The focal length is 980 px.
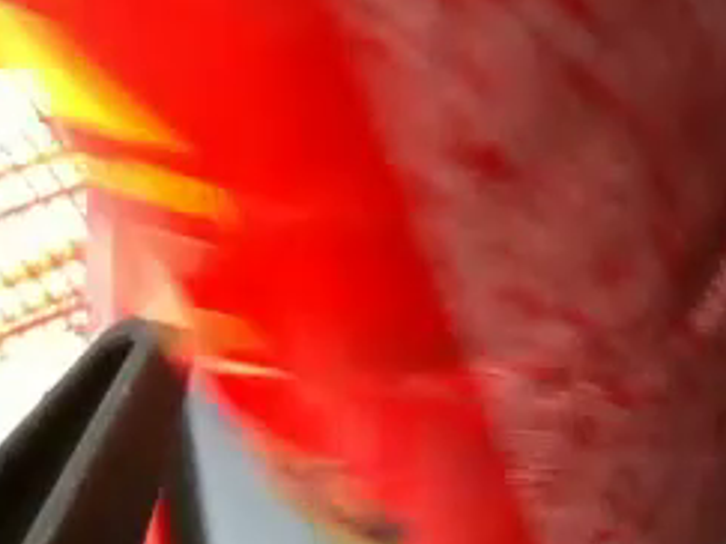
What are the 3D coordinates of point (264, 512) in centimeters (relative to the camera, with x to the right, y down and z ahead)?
(-1.8, 4.5, 18.1)

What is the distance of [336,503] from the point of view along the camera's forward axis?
9.8 cm

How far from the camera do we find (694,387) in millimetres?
84

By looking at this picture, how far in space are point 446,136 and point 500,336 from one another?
1.9 cm

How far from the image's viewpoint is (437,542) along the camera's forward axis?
0.097 metres

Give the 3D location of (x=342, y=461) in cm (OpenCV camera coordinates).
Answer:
(-0.2, 1.8, 9.1)

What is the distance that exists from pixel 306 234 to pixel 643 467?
0.041m

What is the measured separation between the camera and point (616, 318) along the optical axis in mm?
76

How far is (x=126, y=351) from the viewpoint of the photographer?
111 mm

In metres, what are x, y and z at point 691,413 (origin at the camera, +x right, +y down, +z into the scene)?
(0.030, 0.013, 0.086)

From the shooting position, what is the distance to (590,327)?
0.076 m

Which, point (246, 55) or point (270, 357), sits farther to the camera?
point (270, 357)

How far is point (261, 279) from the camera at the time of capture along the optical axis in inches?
2.97

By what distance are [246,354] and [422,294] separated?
18 mm

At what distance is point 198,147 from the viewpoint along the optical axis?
2.66 inches

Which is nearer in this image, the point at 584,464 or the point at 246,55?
the point at 246,55

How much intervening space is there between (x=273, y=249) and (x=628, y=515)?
0.046 meters

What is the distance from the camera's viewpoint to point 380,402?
0.270 ft

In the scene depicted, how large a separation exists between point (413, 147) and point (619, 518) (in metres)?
0.049
